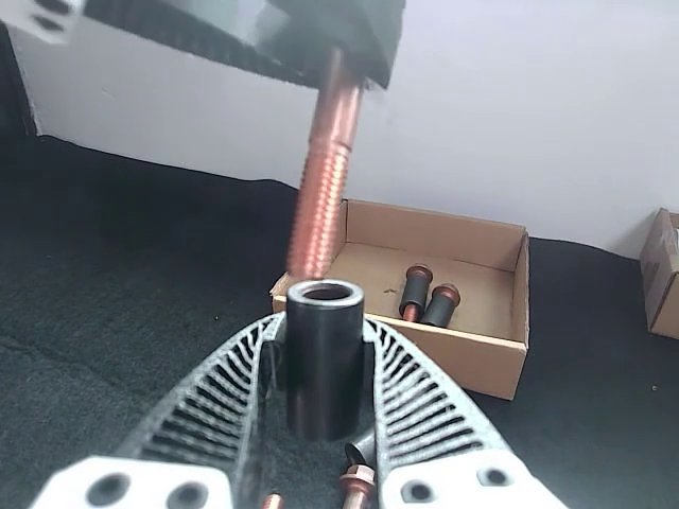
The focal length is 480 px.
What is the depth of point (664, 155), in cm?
38.7
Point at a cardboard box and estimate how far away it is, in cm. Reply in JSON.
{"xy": [659, 260], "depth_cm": 35.9}
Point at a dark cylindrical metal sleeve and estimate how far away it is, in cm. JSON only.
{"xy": [324, 310], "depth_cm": 11.4}
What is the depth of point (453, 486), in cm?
7.8
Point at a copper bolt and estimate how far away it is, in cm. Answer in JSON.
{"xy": [357, 481], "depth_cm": 22.8}
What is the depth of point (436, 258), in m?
0.418
